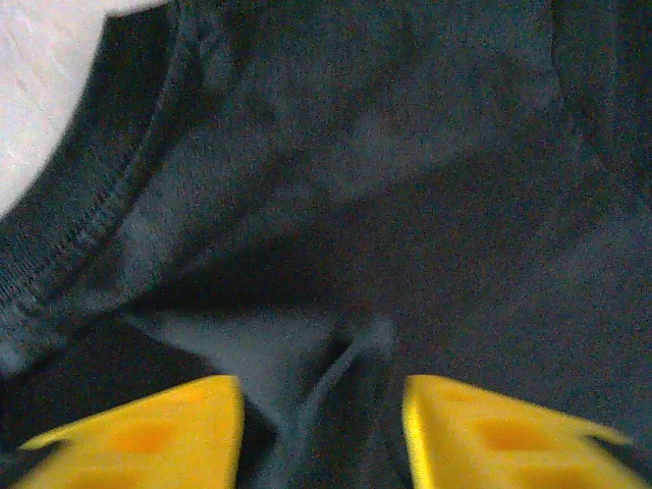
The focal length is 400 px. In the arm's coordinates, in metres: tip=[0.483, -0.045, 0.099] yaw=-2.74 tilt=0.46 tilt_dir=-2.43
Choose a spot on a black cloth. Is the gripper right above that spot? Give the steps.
Black cloth: pixel (316, 201)
Spot straight below the gripper: (241, 285)
Gap right in the picture ~ 0.031 m
Gap up in the picture ~ 0.030 m
Picture right, in the arm's axes = (cos(yaw), sin(yaw)) = (cos(-2.74), sin(-2.74)) = (-0.920, -0.391)
Picture up, in the arm's axes = (-sin(yaw), cos(yaw)) = (0.391, -0.920)
Move = gap right * picture right + gap up * picture up = 0.031 * (-0.920, -0.391) + 0.030 * (0.391, -0.920) = (-0.017, -0.040) m
Goal = tip + move = (0.483, -0.045) + (-0.017, -0.040) = (0.466, -0.085) m
Length of the move = sqrt((-0.017)**2 + (-0.040)**2) = 0.043 m
Lined up (within 0.02 m)? 0.043 >= 0.02, so no
